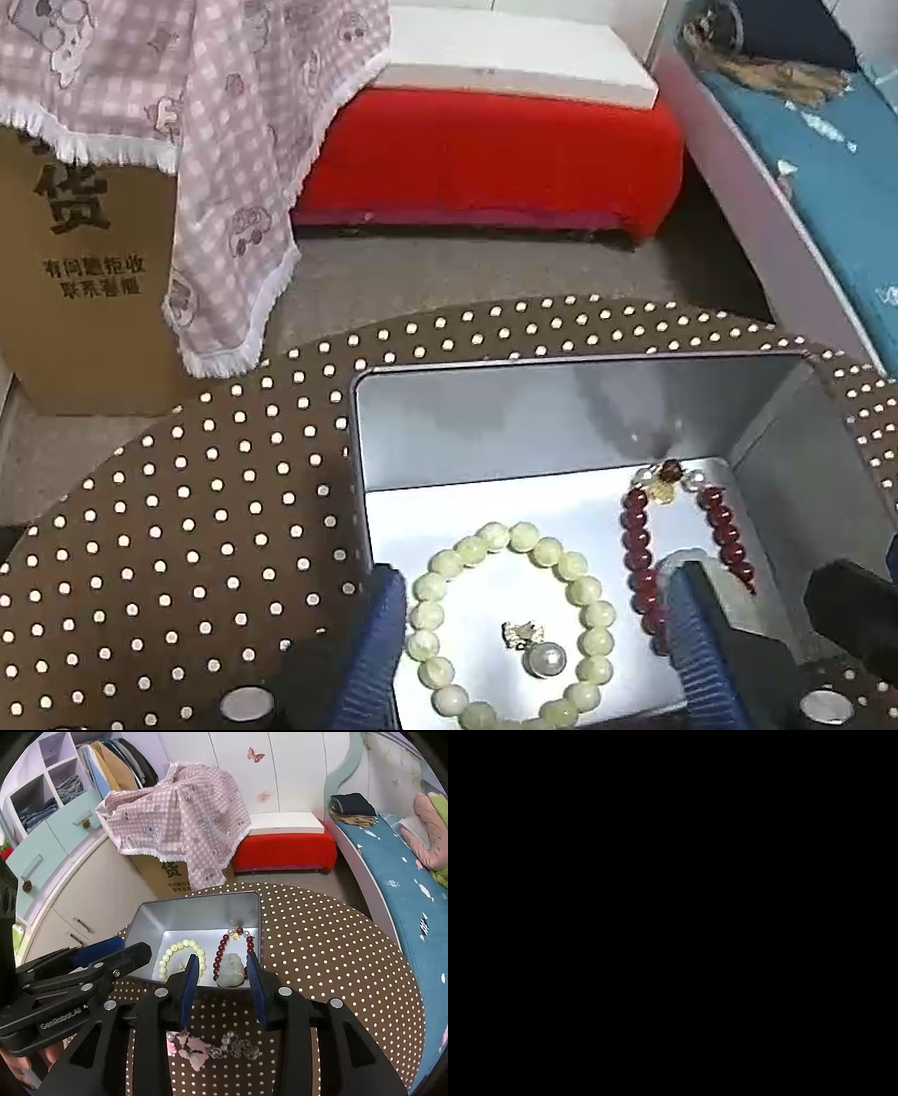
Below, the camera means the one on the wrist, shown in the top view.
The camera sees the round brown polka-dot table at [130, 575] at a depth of 19cm.
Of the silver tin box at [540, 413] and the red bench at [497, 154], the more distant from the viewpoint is the red bench.
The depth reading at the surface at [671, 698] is 18cm.
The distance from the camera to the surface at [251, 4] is 57cm.
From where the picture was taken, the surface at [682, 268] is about 142cm away.
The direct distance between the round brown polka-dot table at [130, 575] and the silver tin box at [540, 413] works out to 14cm.
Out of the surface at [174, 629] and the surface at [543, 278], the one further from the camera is the surface at [543, 278].
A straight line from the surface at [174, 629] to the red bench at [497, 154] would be 111cm long.
